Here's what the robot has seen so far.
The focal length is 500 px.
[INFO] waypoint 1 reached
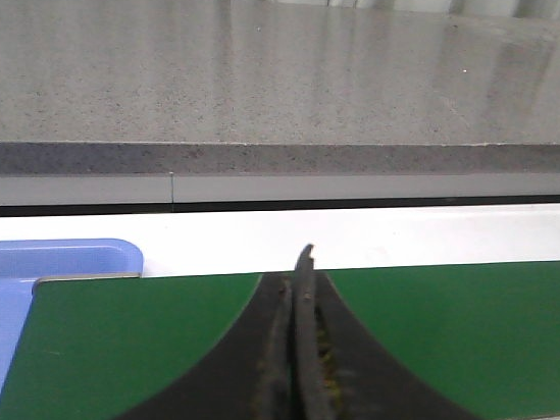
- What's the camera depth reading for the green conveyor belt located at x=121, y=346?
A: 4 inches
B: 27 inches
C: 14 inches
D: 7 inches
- C
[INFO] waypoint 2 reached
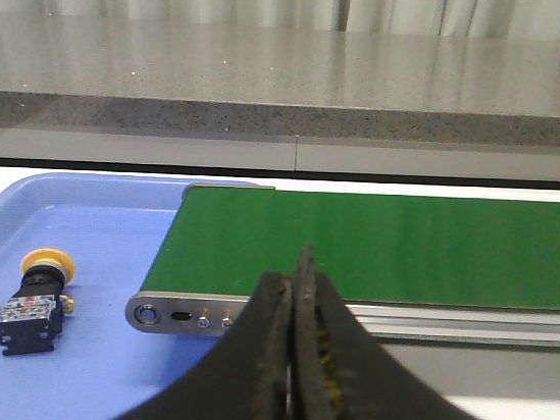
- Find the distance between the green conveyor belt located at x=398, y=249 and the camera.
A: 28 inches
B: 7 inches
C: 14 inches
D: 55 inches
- C
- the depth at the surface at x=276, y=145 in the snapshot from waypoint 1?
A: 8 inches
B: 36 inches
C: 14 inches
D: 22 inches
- D
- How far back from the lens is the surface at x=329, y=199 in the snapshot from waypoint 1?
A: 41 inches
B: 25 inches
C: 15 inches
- B
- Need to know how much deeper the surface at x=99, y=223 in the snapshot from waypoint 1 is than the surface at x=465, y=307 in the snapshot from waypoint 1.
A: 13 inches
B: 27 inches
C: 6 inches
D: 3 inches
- C
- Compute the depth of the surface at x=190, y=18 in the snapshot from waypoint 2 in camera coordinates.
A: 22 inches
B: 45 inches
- B
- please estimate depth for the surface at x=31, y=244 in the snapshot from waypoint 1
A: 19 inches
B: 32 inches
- A
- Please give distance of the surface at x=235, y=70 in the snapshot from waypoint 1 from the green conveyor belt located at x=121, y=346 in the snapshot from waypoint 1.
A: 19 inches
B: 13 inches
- A
